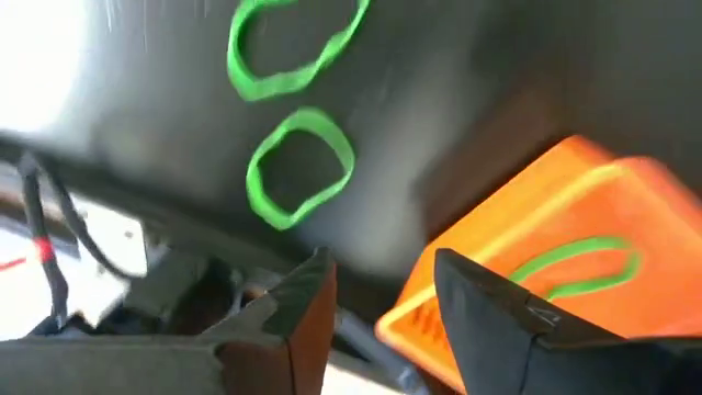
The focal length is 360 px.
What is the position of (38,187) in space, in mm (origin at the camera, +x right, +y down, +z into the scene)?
(-213, -10, 238)

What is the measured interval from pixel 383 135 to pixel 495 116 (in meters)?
0.051

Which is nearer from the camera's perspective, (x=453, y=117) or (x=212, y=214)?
(x=453, y=117)

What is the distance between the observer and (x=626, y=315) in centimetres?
20.0

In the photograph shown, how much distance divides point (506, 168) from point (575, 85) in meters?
0.044

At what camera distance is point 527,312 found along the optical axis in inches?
2.58

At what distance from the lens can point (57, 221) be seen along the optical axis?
0.256 meters

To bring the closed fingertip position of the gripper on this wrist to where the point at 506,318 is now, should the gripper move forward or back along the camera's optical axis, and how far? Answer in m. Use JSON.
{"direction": "back", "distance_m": 0.045}

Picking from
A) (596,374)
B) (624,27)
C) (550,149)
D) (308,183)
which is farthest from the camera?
(308,183)

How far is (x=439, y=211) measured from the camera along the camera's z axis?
0.190 m

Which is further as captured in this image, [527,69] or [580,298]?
[580,298]

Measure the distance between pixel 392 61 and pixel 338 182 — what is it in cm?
7.0

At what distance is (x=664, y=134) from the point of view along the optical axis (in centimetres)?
14.3

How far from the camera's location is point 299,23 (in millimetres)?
150

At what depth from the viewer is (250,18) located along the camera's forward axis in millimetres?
154

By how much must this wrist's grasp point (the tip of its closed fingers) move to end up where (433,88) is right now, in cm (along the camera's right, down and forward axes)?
(2.5, -6.8, 4.5)

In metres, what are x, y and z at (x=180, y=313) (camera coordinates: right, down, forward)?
(-0.091, 0.059, 0.185)

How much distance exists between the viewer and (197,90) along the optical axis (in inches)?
7.10

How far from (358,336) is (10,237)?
314mm

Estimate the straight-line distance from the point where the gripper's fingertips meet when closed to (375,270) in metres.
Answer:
0.121

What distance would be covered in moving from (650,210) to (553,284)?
6.2cm

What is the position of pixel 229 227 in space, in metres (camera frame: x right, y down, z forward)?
(-0.082, 0.017, 0.235)

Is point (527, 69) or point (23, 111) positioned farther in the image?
point (23, 111)

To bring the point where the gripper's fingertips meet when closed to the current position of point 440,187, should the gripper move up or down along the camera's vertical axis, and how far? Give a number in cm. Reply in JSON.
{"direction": "up", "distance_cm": 2.6}

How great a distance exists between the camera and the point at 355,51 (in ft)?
0.498

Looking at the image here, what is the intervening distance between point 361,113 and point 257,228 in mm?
108

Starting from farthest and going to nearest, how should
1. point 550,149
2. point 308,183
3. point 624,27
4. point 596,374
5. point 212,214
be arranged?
point 212,214, point 308,183, point 550,149, point 624,27, point 596,374
